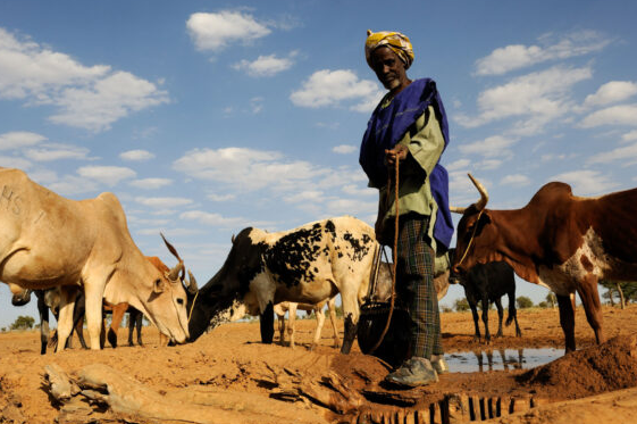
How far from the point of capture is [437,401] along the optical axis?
2977mm

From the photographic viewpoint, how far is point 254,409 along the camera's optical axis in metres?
3.01

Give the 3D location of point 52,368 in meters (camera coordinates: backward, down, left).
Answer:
(-3.36, 1.09, 1.85)

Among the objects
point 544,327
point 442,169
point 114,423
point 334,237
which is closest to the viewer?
point 114,423

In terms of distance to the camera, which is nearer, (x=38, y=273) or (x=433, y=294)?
(x=433, y=294)

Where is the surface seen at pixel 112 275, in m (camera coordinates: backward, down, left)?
(-6.77, 0.89, 2.88)

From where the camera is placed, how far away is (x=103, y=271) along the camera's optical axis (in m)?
6.31

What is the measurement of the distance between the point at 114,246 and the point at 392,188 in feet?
14.3

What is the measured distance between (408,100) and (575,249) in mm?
3033

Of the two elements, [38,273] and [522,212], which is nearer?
[38,273]

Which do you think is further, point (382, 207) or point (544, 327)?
point (544, 327)

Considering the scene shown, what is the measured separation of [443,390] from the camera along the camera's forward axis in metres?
3.28

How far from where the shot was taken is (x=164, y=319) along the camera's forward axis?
7.38 metres

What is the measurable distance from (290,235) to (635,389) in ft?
21.4

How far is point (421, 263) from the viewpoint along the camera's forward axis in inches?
145

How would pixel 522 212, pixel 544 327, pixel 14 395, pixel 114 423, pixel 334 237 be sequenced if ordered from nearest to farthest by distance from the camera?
pixel 114 423 < pixel 14 395 < pixel 522 212 < pixel 334 237 < pixel 544 327

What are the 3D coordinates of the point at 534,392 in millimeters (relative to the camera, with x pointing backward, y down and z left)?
(-3024, 1126, -1347)

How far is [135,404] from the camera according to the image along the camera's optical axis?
2.91 m

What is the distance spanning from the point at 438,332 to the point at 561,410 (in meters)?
1.77

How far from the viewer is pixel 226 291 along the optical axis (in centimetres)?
886

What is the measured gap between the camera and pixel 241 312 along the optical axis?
9.04 metres

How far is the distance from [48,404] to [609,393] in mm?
3497

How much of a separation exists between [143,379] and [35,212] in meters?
2.43
